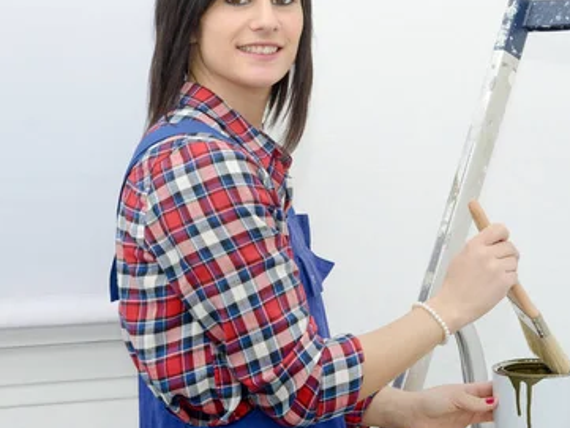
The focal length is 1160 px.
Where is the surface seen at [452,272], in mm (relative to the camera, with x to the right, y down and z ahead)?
(199, 69, 1381)

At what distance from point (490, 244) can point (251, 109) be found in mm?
346

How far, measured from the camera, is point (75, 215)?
204cm

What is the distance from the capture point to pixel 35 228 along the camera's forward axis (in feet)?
6.61

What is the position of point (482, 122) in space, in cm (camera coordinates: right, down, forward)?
(28, -13, 167)

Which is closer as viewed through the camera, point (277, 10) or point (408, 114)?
point (277, 10)

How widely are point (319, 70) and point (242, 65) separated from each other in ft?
2.52

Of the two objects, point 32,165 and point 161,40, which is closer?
point 161,40

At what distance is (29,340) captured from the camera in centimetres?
203

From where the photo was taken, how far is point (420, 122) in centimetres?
223

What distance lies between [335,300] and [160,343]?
93 cm

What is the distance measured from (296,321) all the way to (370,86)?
101 centimetres

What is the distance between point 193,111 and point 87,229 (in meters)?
0.72

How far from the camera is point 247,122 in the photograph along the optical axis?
1436mm

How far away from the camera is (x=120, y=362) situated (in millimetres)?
2099

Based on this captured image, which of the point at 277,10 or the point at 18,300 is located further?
the point at 18,300

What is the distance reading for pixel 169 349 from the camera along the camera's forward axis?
4.29 ft

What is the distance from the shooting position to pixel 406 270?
224cm

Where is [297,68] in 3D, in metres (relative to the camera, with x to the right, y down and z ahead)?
(0.02, -0.20, 1.57)

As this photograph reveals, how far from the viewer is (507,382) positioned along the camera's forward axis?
1.47 m

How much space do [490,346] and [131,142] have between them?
82 cm
